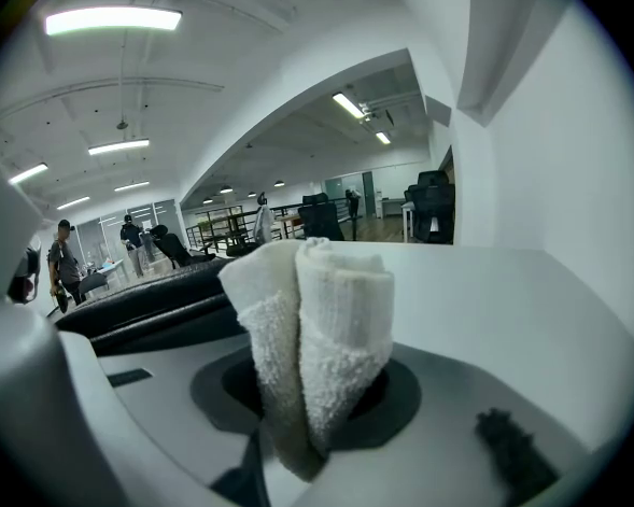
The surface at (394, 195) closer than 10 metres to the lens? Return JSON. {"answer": true}
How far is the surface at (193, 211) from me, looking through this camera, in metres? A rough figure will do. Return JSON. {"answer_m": 4.9}
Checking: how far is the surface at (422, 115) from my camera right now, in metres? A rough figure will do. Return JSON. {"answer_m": 3.1}
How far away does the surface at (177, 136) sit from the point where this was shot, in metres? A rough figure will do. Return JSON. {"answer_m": 3.1}
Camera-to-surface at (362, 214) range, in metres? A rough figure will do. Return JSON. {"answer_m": 5.4}
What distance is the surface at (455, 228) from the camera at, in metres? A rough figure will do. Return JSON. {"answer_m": 1.2}
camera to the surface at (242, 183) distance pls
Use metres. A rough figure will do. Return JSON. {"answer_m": 5.0}
